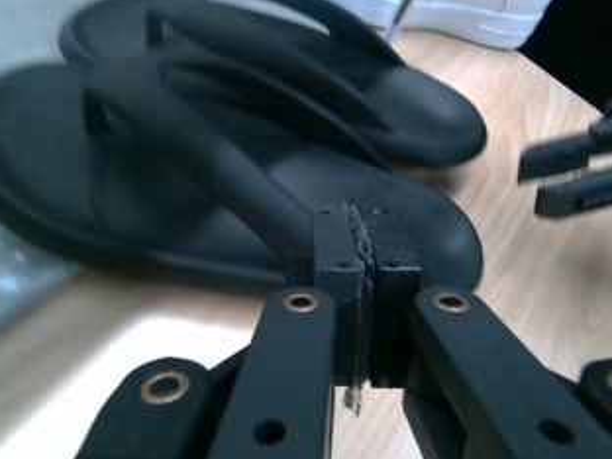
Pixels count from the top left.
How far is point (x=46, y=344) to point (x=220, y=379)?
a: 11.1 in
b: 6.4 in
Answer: b
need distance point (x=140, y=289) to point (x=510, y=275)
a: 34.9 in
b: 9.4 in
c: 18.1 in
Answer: b
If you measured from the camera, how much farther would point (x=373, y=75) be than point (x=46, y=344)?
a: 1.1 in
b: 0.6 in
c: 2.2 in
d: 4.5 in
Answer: d
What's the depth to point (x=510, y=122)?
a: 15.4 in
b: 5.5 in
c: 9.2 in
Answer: a
